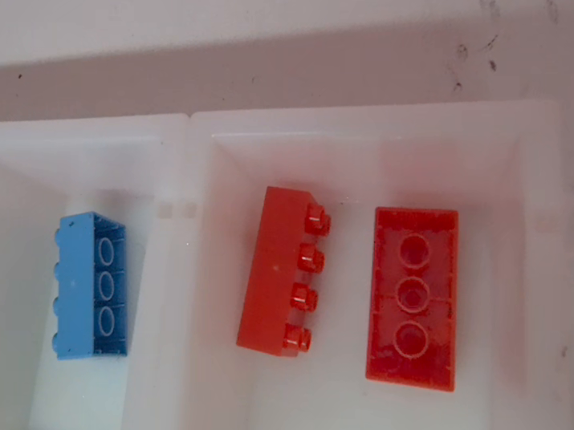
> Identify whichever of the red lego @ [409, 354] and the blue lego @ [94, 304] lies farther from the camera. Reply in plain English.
Measured from the camera, the farther of the red lego @ [409, 354] and the blue lego @ [94, 304] is the blue lego.
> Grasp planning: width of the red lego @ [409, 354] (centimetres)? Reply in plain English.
Side to side, the width of the red lego @ [409, 354] is about 3.1 cm.
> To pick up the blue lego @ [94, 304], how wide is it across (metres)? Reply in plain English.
In reality, the blue lego @ [94, 304] is 0.034 m wide.
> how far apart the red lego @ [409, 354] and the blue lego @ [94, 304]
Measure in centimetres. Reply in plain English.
Measured in 3D, the distance from the red lego @ [409, 354] to the blue lego @ [94, 304] is 13.8 cm.
